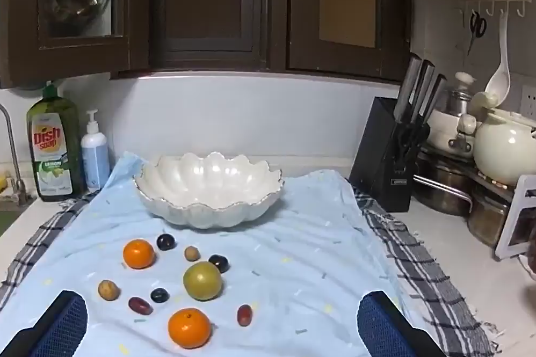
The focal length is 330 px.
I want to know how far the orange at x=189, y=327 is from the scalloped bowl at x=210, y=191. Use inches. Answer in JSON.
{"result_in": 16.0}
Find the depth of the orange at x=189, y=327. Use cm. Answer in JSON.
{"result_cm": 32.5}
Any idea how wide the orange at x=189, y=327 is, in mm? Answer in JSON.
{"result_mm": 46}
